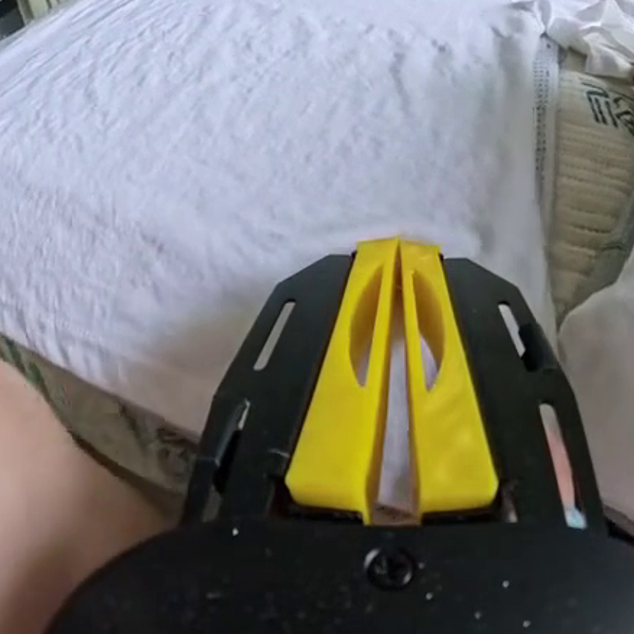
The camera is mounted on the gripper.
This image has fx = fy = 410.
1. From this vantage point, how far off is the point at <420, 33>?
29.6 centimetres
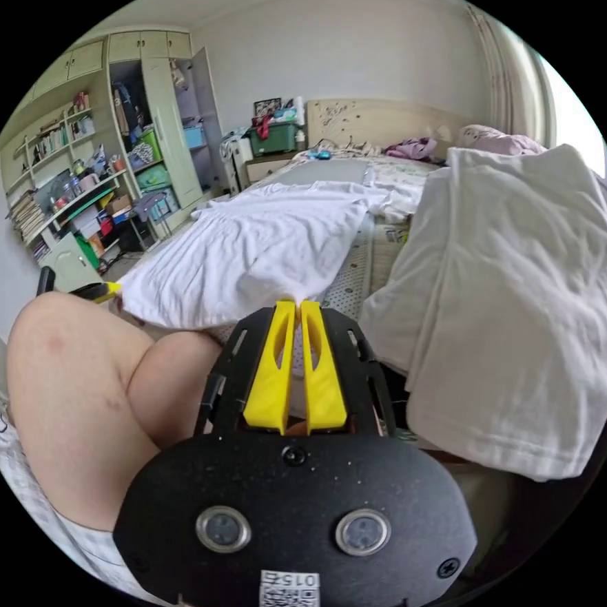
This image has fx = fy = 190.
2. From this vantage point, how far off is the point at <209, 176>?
243.6 centimetres
